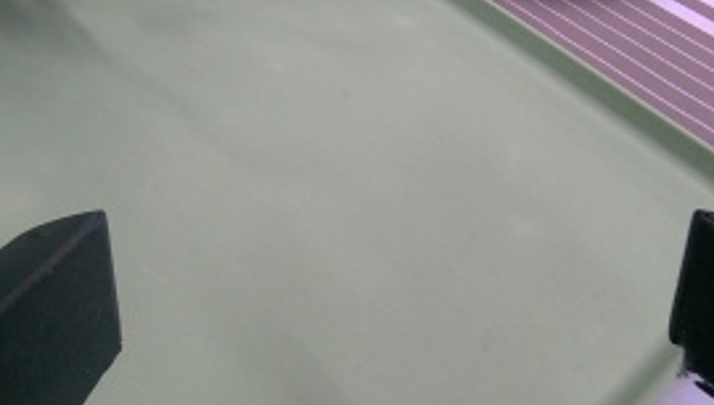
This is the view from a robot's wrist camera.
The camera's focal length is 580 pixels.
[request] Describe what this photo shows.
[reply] A smooth, pale grey-green surface with a raised edge, possibly a tray, fills most of the view. Two dark gripper fingers reach in from the left and right edges. A purplish-brown striped surface shows at the top right.
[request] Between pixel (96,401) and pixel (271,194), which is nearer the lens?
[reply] pixel (96,401)
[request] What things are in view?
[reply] A pale green tray-like surface, two dark gripper fingers and a striped purplish-brown surface are in view.
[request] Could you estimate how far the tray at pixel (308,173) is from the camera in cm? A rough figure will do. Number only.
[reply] 24
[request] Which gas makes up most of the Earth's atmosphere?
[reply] Nitrogen
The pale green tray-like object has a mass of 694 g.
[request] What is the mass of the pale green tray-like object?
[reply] 694 g
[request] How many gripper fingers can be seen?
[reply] Two
